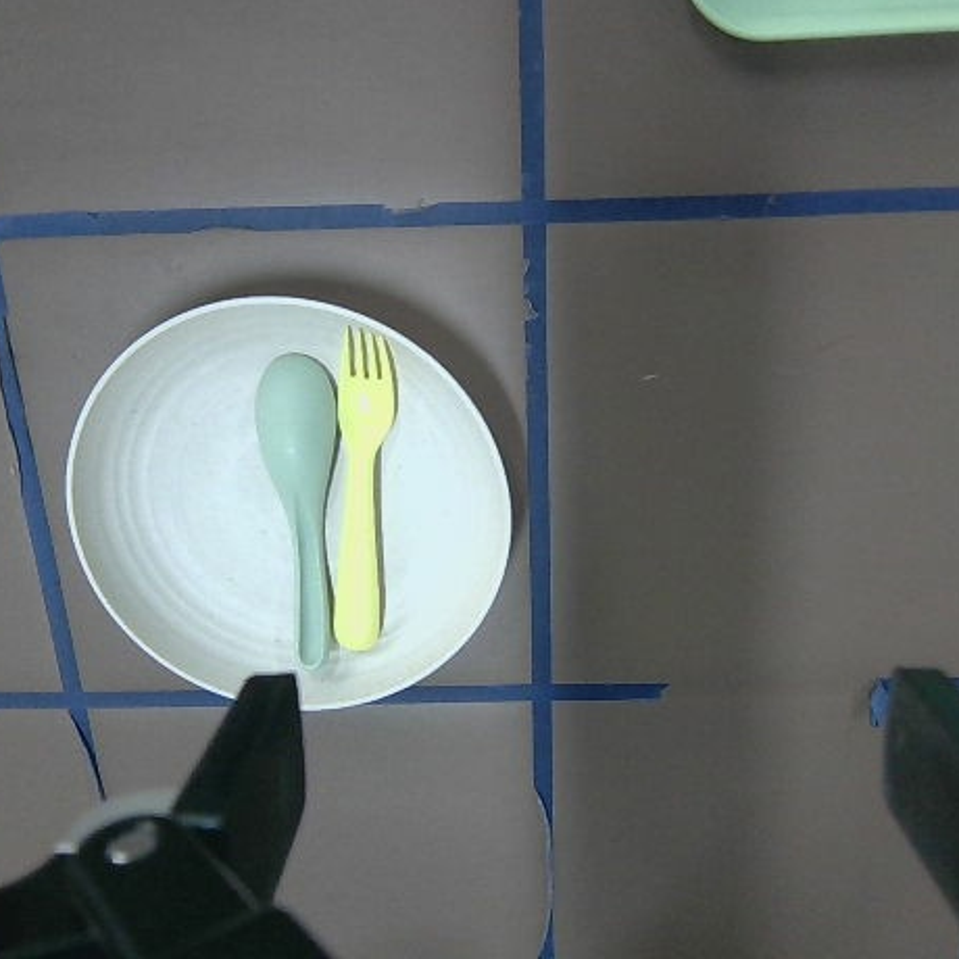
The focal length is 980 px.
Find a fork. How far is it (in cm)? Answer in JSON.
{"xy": [367, 395], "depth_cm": 43.2}
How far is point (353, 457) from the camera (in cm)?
44.2
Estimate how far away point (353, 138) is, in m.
0.407
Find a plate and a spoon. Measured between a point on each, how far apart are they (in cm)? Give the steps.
Plate: pixel (178, 522), depth ≈ 46.2 cm
Spoon: pixel (292, 401), depth ≈ 43.2 cm
Gap in the image plane ≈ 8.3 cm
Depth gap = 46.2 - 43.2 = 3.0 cm
Straight-line distance = √(gap in the image plane² + depth gap²) = √(8.3² + 3.0²) = 8.8 cm
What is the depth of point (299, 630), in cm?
46.9
